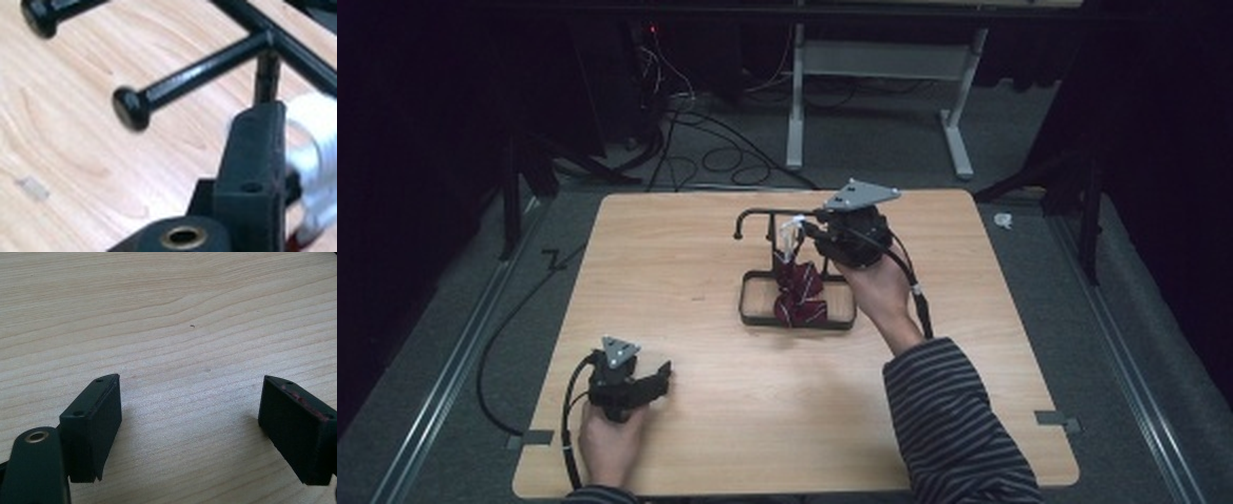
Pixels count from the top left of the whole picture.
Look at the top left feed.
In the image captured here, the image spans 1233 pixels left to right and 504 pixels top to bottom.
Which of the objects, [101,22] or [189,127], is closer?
[189,127]

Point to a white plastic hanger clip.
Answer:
(322, 155)

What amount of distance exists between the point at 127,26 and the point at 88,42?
0.116ft

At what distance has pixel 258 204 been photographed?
0.07m

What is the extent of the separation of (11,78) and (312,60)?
31.1 centimetres

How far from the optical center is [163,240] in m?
0.07

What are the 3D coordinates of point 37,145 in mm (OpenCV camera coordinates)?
(-82, 12, 389)

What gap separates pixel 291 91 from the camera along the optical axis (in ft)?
1.40

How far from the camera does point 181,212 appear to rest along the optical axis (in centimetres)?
35.1

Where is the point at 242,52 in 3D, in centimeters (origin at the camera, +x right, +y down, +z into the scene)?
(2.2, -2.1, 16.3)

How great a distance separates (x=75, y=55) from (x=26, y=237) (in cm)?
16.0

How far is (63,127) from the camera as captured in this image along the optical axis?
1.310 feet

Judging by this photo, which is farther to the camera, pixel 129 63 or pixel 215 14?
pixel 215 14

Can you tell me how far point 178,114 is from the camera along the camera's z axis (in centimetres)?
40.8

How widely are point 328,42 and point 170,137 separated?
0.562ft

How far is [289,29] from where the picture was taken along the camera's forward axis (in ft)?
1.56

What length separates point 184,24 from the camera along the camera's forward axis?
47.9 centimetres
